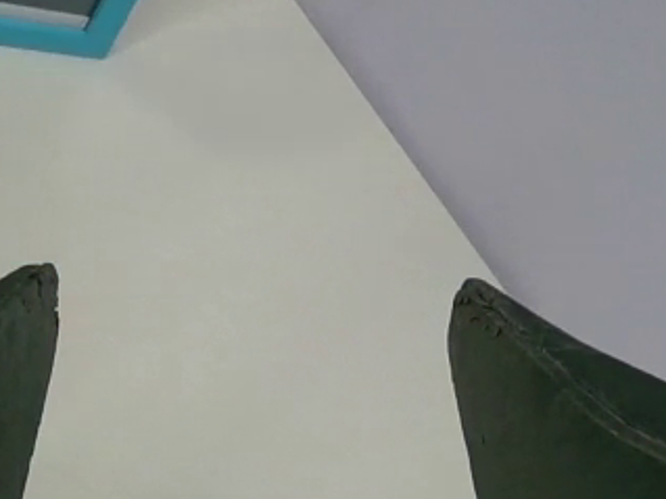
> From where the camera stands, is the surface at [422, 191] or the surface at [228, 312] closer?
The surface at [228, 312]
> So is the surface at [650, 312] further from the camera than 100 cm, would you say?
No
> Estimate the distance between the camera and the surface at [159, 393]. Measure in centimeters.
47.3 cm
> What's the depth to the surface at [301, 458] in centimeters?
51.1 cm
